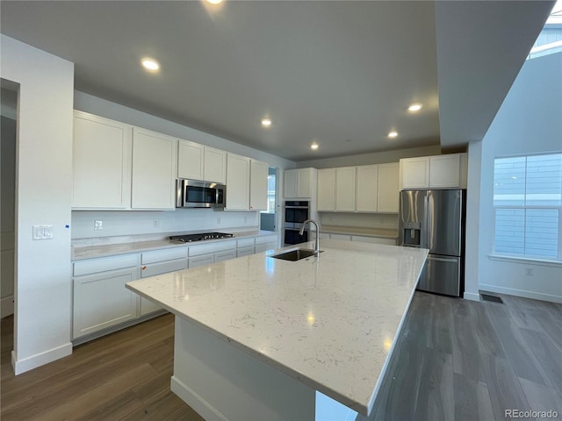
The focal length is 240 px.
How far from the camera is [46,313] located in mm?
1994

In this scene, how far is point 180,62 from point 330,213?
14.7ft

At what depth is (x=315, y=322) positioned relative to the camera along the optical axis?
1.00 meters

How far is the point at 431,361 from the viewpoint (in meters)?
2.14

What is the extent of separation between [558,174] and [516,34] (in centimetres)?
371

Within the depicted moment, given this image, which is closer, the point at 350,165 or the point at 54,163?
the point at 54,163

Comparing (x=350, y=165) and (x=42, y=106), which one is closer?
(x=42, y=106)

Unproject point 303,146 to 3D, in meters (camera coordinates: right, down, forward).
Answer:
(0.45, -1.29, 4.79)

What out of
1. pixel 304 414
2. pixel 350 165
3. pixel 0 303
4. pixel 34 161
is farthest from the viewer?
pixel 350 165

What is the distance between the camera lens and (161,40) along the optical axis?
5.84 ft

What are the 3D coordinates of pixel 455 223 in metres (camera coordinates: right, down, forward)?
(2.72, 0.20, 3.68)

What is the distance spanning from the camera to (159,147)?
9.88 ft

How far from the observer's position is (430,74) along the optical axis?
6.98 ft

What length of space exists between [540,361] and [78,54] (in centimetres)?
489

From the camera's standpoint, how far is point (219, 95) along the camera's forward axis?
2.63 m

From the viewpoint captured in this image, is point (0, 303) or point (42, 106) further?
point (0, 303)

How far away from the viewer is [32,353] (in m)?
1.93

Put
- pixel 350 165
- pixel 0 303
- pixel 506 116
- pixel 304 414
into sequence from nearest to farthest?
pixel 304 414, pixel 0 303, pixel 506 116, pixel 350 165

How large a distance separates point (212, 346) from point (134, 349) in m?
1.39

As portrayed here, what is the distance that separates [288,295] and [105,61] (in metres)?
2.48

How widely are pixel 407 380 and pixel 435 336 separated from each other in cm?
92

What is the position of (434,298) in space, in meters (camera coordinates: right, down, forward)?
(2.40, 1.38, 3.71)

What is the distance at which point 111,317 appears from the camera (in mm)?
2432
